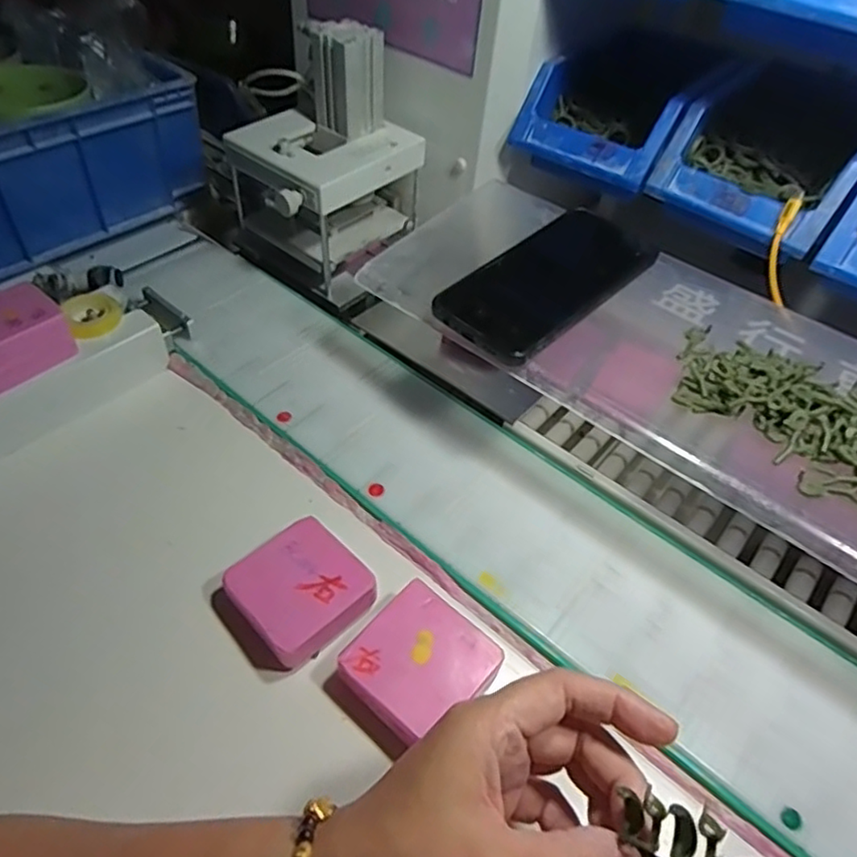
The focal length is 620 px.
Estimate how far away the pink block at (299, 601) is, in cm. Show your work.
Edge pixels: (252, 629), (351, 551)
Physical size parallel to the image plane ≈ 7.4 cm
Size in the image = sqrt((351 - 252)^2 + (629 - 551)^2) = 126 px
Distance from the camera = focal length * physical size / size in the image = 620 * 7.4 / 126 = 36.4 cm
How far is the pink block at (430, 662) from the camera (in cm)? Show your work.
Edge pixels: (463, 615), (370, 712)
Physical size parallel to the image plane ≈ 7.4 cm
Size in the image = sqrt((463 - 370)^2 + (712 - 615)^2) = 134 px
Distance from the camera = focal length * physical size / size in the image = 620 * 7.4 / 134 = 34.2 cm
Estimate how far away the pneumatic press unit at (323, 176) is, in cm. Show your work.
Edge pixels: (326, 20), (328, 298)
Physical size parallel to the image plane ≈ 24.9 cm
Size in the image = sqrt((328 - 326)^2 + (298 - 20)^2) = 278 px
Distance from the camera = focal length * physical size / size in the image = 620 * 24.9 / 278 = 55.5 cm
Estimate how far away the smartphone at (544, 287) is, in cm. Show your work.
Edge pixels: (465, 339), (617, 226)
Physical size parallel to the image plane ≈ 13.0 cm
Size in the image = sqrt((617 - 465)^2 + (339 - 226)^2) = 189 px
Distance from the camera = focal length * physical size / size in the image = 620 * 13.0 / 189 = 42.6 cm
